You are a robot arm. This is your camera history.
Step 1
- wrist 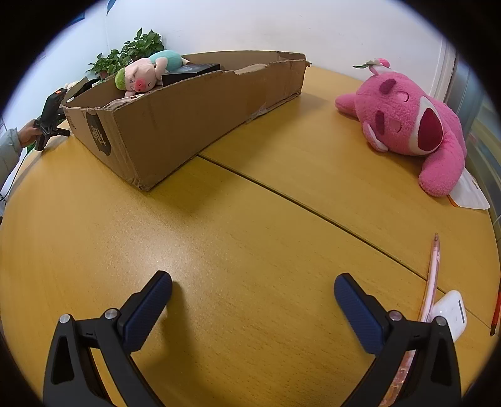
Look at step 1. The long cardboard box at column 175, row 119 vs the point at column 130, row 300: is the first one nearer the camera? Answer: no
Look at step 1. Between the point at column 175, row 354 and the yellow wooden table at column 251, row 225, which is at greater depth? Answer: the yellow wooden table at column 251, row 225
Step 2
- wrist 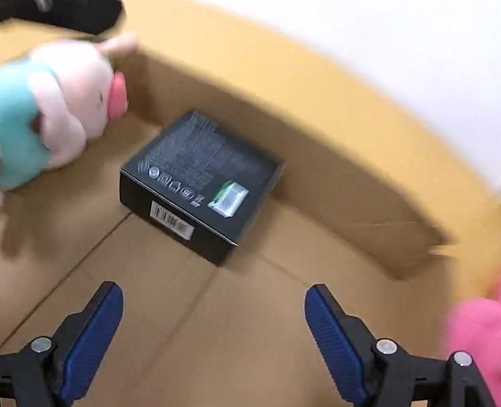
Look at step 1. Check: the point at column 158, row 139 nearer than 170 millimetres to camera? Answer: yes
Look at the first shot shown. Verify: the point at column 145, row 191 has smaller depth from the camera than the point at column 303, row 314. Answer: no
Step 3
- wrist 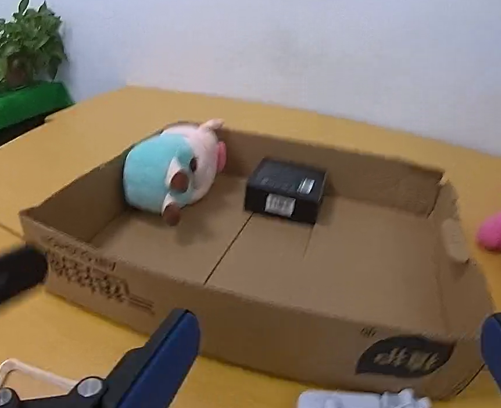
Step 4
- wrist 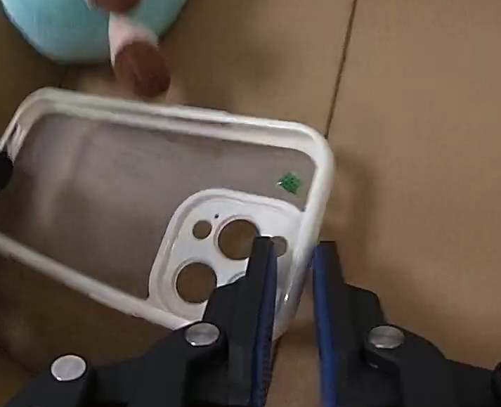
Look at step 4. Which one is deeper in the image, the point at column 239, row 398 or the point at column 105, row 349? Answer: the point at column 105, row 349
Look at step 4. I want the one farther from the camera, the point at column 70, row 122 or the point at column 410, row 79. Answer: the point at column 70, row 122
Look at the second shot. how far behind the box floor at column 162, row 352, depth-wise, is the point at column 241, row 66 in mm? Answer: 265 millimetres
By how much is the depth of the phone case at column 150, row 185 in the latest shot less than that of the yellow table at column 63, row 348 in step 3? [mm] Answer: 123 millimetres
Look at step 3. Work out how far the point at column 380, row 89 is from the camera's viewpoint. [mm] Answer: 916 millimetres
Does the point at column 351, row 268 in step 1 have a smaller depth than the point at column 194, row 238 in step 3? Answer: yes
